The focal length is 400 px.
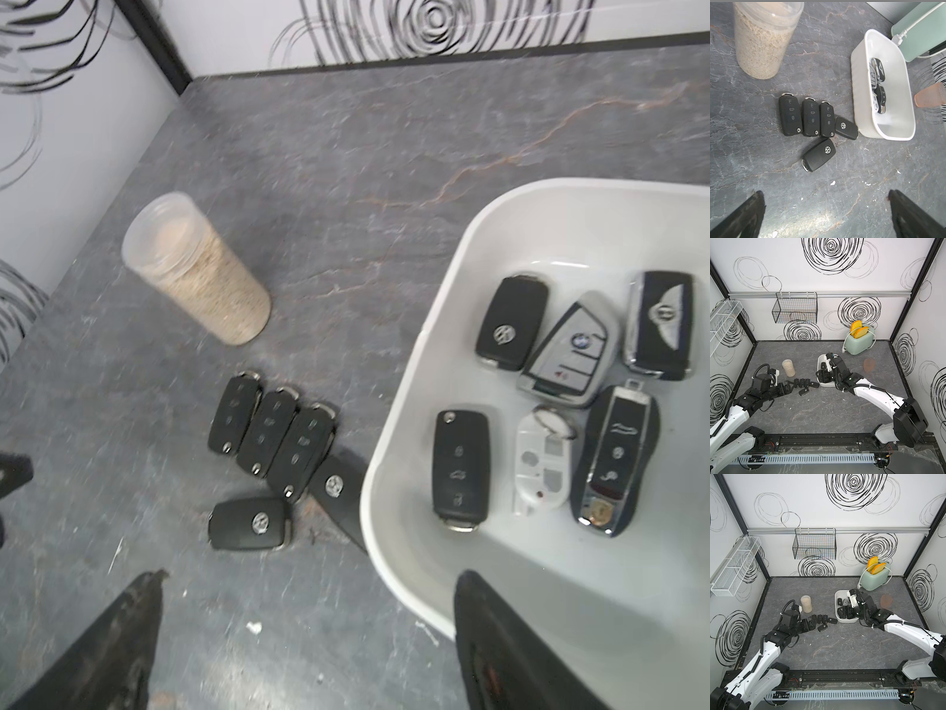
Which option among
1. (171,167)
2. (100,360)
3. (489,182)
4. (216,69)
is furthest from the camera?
(216,69)

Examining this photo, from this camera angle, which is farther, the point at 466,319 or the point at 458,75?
the point at 458,75

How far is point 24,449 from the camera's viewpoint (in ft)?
1.319

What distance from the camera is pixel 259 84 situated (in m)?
0.536

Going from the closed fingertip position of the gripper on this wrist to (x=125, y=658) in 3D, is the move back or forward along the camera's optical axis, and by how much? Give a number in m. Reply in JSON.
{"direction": "back", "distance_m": 0.025}

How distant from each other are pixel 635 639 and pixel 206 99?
2.308ft

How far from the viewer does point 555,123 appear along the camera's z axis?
0.360 m

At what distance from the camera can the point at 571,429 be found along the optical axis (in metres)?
0.253

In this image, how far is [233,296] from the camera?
0.322 metres

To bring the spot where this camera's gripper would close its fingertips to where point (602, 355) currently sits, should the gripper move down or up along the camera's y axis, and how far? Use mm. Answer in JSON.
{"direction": "up", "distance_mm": 50}

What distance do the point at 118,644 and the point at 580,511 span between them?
237 mm

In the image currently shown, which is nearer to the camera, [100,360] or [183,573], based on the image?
[183,573]

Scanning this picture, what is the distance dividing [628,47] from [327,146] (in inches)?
10.86

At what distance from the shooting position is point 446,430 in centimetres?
26.6

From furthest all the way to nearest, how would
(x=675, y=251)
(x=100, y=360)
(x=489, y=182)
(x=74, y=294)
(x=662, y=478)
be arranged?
1. (x=74, y=294)
2. (x=100, y=360)
3. (x=489, y=182)
4. (x=675, y=251)
5. (x=662, y=478)

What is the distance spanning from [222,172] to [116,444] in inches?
12.91

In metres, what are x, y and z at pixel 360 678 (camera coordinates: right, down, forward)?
(0.002, 0.182, 0.242)

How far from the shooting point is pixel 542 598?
0.765 ft

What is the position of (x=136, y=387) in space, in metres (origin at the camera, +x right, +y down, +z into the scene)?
(-0.229, 0.031, 0.389)

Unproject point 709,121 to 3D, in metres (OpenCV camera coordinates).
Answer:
(0.253, -0.158, 0.320)

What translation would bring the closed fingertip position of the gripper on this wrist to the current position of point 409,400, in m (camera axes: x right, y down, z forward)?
(0.042, -0.026, 0.145)

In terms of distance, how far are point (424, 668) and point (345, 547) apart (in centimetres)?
7.5

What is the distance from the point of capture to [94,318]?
45.2 cm

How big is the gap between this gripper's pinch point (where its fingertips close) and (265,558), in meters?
0.216

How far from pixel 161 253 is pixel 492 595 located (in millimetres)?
267

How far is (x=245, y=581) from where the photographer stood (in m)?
0.282

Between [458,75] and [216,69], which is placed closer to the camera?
[458,75]
